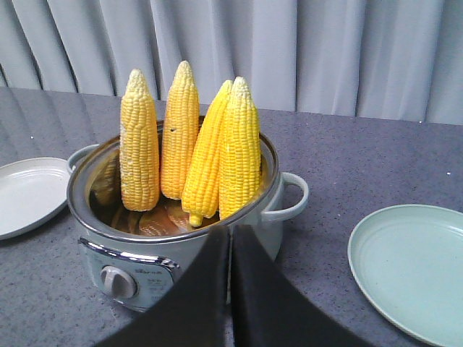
<question>If this image were projected onto a see-through screen, is the corn on the right or left for viewers behind the screen?
[A] right [B] left</question>
<answer>[A] right</answer>
<question>Suppose the image is mirrored across its vertical midline. Is the corn then right or left of centre?
[A] right [B] left</question>
<answer>[A] right</answer>
